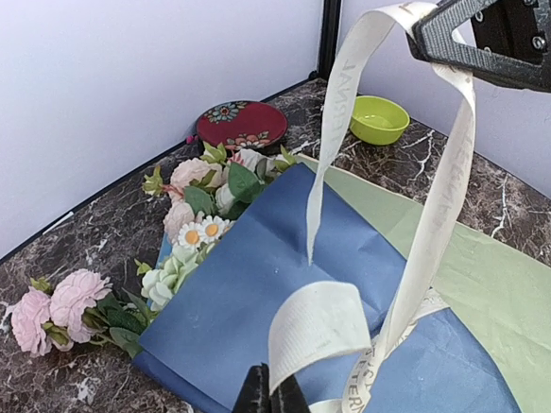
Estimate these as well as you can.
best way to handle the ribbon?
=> Grip lightly, move slowly, avoid snagging.
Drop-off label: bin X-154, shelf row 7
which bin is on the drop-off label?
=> The label says bin X-154.
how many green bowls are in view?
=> There is one green bowl.
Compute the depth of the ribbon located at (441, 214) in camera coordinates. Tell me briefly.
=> 12.7 cm, roughly.
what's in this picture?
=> A gripper holds a cream printed ribbon over blue and pale green sheets, with artificial-looking flowers, a red floral dish and a green bowl on a dark marbled surface.
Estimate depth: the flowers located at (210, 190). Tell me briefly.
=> The camera is 39.6 cm from the flowers located at (210, 190).
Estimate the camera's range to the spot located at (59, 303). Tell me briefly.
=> Around 25.6 cm.
